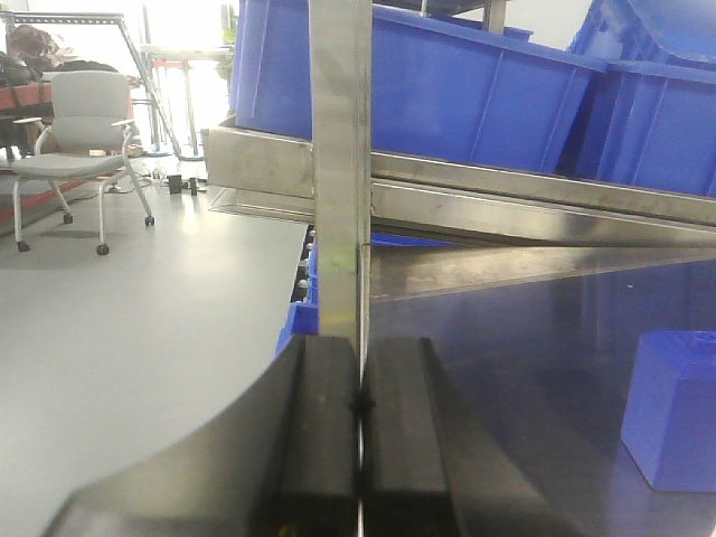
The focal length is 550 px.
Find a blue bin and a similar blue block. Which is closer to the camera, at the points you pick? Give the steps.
Blue bin: at (650, 137), depth ≈ 66.6 cm
Similar blue block: at (669, 416), depth ≈ 26.9 cm
Comparison: 26.9 < 66.6
Closer: similar blue block
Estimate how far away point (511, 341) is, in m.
0.424
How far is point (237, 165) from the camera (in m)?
0.639
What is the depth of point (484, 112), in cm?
70.2
